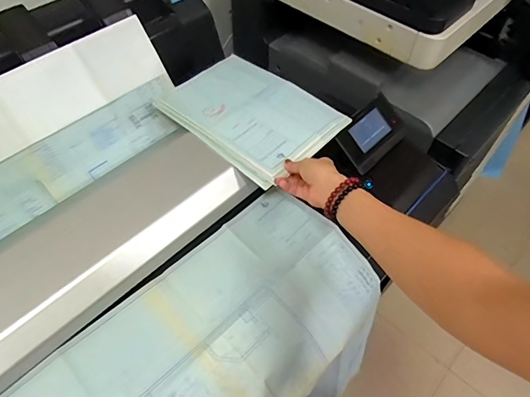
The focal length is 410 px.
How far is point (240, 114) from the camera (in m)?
0.740
